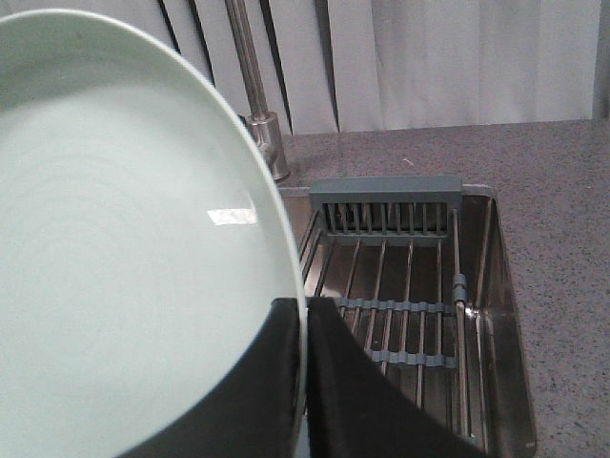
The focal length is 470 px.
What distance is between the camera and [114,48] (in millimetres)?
149

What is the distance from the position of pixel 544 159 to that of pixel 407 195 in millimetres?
182

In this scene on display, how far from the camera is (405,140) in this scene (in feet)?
2.345

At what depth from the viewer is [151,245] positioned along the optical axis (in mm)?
159

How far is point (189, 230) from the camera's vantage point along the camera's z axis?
15.6cm

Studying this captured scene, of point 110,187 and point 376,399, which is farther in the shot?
point 110,187

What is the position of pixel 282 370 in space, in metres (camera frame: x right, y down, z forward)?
(-0.004, 0.027, 0.082)

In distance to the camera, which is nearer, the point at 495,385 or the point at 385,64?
the point at 495,385

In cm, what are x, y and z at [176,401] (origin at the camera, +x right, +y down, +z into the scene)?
(-4.1, 5.9, 15.2)

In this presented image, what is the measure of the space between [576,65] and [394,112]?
25.3 centimetres

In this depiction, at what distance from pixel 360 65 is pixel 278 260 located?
2.054 ft

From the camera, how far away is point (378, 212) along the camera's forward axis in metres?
0.630

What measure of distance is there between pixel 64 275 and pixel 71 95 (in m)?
0.062

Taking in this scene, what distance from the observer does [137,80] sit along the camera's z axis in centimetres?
15.5

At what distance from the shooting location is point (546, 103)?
0.681 m

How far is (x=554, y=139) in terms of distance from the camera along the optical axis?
645 millimetres

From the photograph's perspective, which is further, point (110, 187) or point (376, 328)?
point (376, 328)

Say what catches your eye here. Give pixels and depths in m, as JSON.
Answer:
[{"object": "drying rack", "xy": [400, 287], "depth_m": 0.572}, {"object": "plate", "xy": [125, 239], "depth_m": 0.160}]
